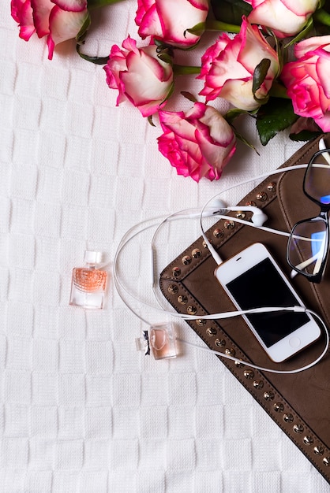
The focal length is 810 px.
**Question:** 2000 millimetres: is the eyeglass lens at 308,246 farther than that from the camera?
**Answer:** no

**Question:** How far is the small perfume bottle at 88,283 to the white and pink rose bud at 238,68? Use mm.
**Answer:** 258

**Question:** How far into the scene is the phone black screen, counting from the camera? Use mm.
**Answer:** 802

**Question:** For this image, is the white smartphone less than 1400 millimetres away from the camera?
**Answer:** yes

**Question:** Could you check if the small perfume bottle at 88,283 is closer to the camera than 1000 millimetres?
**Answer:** yes

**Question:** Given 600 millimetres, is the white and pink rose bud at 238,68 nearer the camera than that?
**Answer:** no

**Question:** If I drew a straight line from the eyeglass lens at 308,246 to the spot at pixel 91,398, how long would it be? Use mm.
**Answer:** 267

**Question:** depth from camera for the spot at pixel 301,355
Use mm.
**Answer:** 809

